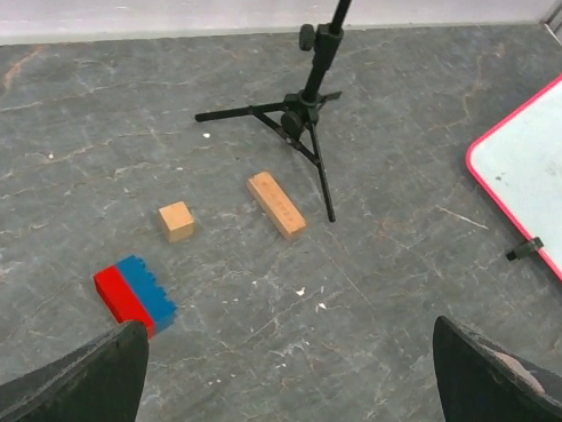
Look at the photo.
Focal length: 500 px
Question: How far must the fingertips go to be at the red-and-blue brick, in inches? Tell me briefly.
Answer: Close to 11.5 in.

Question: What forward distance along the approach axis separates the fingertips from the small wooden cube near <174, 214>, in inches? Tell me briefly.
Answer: Close to 9.9 in.

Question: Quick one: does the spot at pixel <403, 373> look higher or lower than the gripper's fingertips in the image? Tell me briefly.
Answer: In the image, the spot at pixel <403, 373> appears lower than the gripper's fingertips.

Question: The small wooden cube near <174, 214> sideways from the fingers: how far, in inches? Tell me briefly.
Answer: Should be 4.3 in left.

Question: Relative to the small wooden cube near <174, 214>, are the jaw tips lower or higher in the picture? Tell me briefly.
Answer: In the picture, the jaw tips appear lower than the small wooden cube near <174, 214>.

